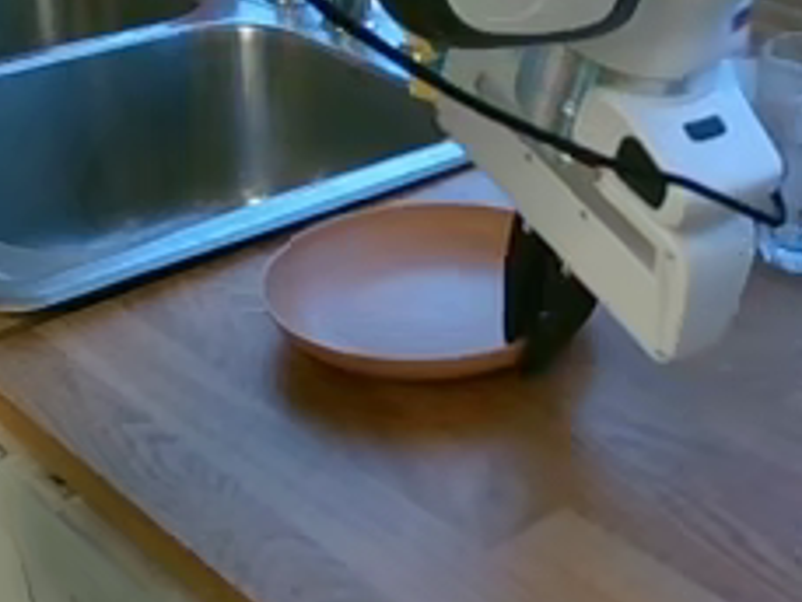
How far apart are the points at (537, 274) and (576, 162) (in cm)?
9.7
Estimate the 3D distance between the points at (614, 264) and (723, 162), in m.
0.079
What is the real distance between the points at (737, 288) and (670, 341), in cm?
3.7
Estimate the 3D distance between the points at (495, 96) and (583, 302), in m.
0.108
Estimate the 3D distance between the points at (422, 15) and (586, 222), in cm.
16.1
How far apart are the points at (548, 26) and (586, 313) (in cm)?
20.6
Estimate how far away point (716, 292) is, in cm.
59.3
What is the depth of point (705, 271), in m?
0.582
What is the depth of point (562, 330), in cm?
68.9
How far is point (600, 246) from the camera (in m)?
0.630
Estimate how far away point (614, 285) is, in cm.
63.0
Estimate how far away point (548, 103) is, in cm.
58.7
